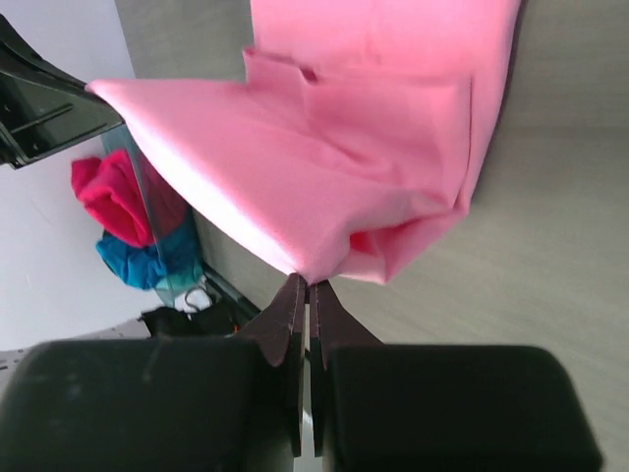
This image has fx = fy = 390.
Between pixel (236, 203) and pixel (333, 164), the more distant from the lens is pixel (333, 164).
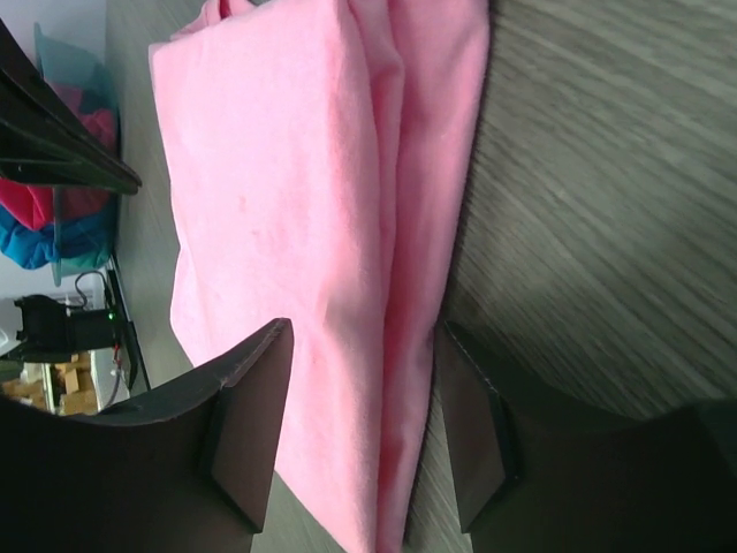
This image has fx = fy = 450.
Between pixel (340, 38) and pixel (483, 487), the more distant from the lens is pixel (340, 38).
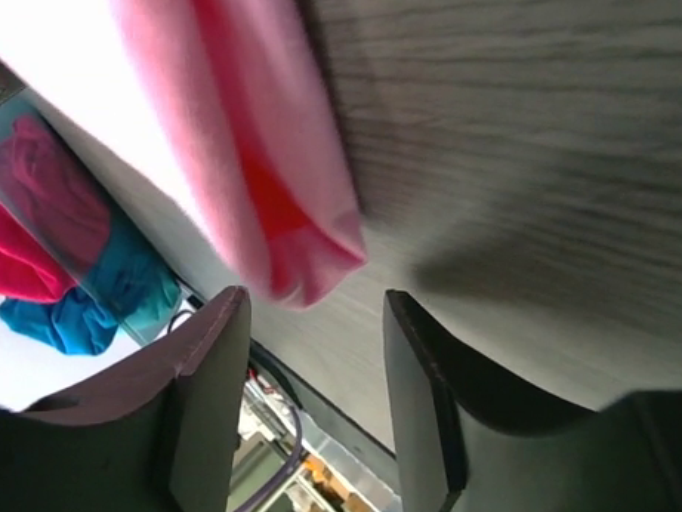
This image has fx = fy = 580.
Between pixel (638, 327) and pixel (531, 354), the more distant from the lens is pixel (531, 354).
